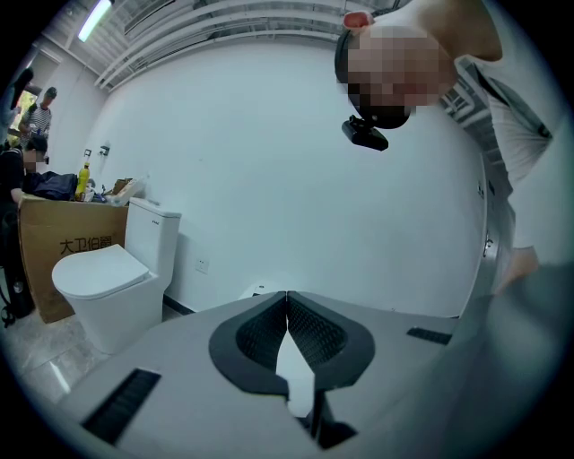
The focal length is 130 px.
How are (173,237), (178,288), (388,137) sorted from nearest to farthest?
1. (173,237)
2. (388,137)
3. (178,288)

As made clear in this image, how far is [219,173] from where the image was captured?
655 millimetres

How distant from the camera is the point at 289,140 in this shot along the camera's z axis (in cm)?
63.9

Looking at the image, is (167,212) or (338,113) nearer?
(167,212)

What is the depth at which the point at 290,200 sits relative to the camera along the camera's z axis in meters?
0.652

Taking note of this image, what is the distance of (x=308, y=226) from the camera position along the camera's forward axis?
655mm

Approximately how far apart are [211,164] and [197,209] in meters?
0.261

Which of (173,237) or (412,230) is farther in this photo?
(412,230)

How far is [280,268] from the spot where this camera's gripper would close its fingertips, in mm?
578

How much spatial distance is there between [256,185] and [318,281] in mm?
584

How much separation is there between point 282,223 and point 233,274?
1.247 ft

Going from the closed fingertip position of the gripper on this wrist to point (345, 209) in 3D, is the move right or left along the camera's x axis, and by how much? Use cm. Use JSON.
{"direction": "right", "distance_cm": 28.6}

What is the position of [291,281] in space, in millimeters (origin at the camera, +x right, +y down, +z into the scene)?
(19, 271, 668)

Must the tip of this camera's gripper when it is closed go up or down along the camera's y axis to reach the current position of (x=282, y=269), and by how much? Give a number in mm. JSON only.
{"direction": "down", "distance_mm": 155}

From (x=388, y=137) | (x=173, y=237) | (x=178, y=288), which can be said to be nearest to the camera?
(x=173, y=237)

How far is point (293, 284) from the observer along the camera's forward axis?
66.8 centimetres

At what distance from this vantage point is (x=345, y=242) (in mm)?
653

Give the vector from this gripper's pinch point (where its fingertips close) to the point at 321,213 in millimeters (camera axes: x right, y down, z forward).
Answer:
(160, -125, 541)

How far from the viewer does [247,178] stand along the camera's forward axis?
653 millimetres

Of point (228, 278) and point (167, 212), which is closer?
point (167, 212)

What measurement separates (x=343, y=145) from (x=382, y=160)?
24.7cm

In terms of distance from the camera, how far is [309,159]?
0.641m

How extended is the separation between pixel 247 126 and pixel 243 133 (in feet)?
0.148

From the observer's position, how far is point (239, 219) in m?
0.662

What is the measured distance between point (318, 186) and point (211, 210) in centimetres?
57.3

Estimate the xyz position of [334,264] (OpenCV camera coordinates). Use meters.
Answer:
(0.244, 0.183, 0.659)

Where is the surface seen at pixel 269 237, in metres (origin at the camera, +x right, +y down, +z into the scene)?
(-0.088, 0.043, 0.662)
